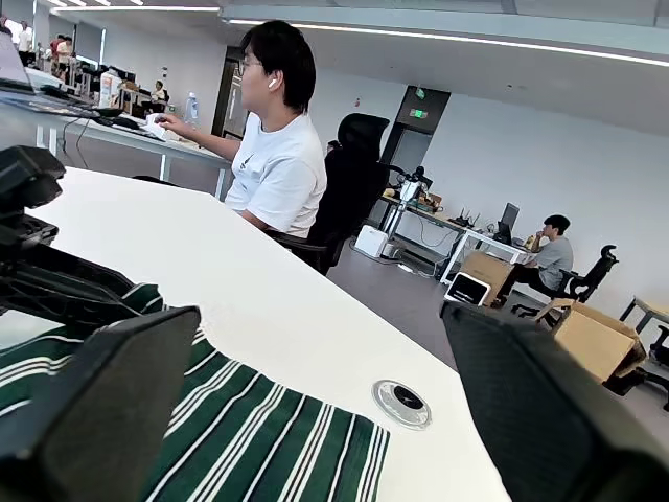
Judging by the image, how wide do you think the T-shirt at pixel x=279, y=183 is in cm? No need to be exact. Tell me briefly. Somewhere near 33 cm.
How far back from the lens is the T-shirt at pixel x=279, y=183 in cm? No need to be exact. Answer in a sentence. It's 99 cm away.
